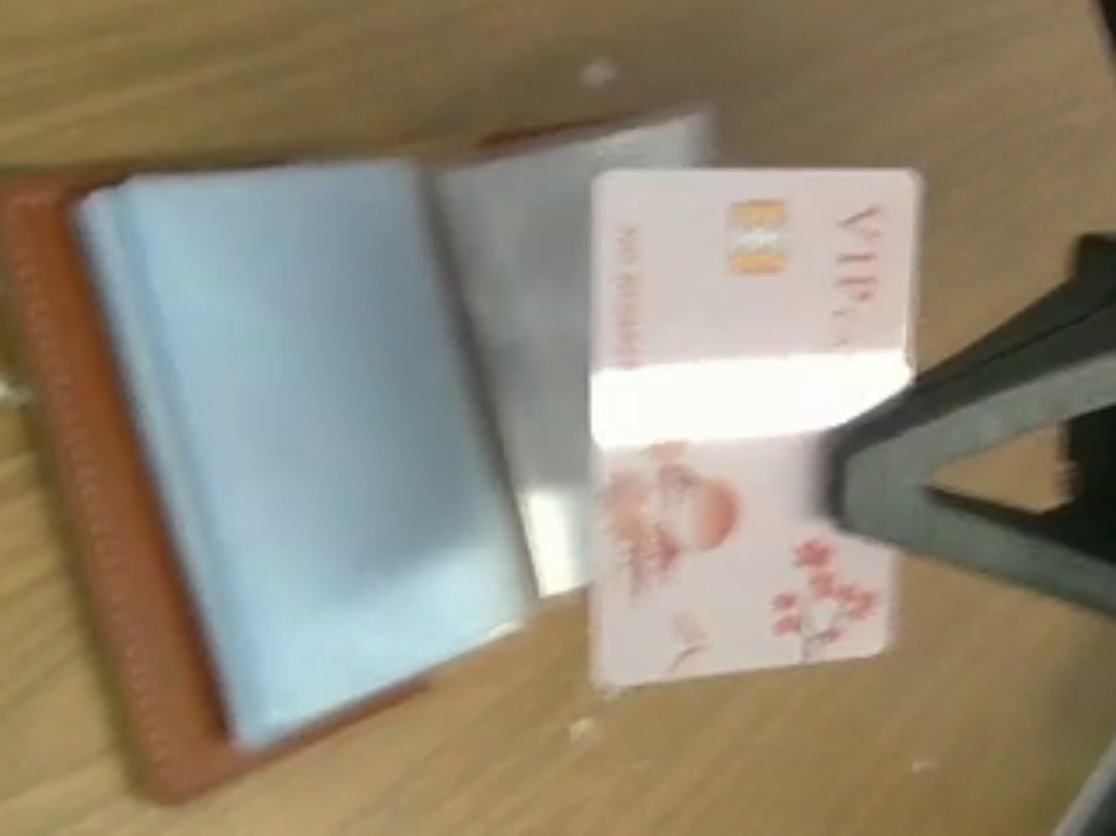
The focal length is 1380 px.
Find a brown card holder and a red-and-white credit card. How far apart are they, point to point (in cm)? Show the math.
Brown card holder: pixel (183, 750), depth ≈ 22.9 cm
Red-and-white credit card: pixel (753, 288), depth ≈ 21.0 cm
Difference in the image plane ≈ 12.1 cm
Depth difference = 22.9 - 21.0 = 1.9 cm
Distance = √(difference in the image plane² + depth difference²) = √(12.1² + 1.9²) = 12.2 cm
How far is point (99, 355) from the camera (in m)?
0.22
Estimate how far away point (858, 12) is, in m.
0.42
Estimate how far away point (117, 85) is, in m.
0.24
